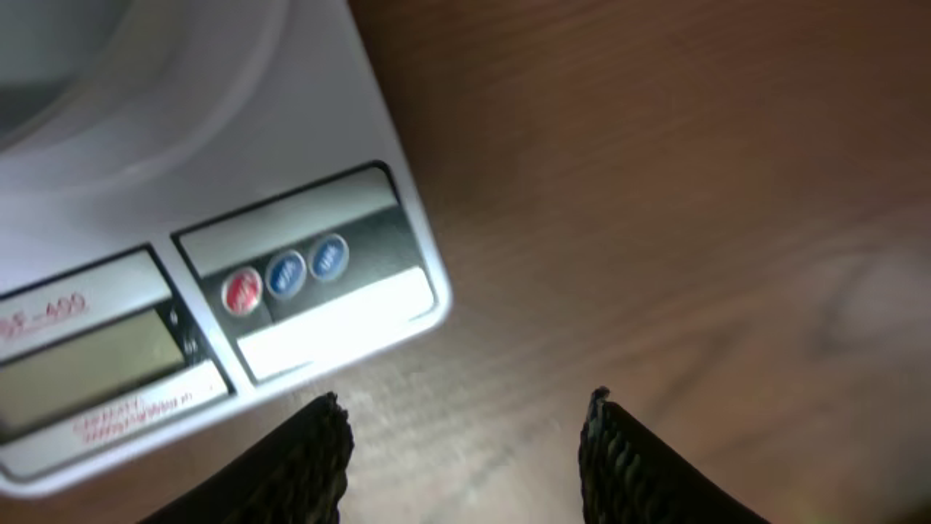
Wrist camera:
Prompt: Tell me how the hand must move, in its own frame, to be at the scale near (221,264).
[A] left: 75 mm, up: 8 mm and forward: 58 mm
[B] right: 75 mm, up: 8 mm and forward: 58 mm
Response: [A]

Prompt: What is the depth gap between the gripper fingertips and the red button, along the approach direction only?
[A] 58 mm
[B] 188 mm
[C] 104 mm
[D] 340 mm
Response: [A]

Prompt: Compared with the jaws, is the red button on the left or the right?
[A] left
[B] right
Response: [A]

